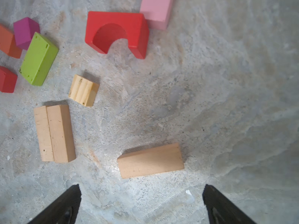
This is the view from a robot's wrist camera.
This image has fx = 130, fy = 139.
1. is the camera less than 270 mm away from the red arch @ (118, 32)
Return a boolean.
true
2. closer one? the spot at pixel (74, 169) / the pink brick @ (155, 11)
pink brick @ (155, 11)
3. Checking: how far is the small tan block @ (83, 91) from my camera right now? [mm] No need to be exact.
154
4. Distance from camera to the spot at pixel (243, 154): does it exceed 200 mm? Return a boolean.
false
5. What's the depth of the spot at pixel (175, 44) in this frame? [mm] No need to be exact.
145
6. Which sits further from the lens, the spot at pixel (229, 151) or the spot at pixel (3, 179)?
spot at pixel (3, 179)
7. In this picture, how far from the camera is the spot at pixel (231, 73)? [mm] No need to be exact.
135
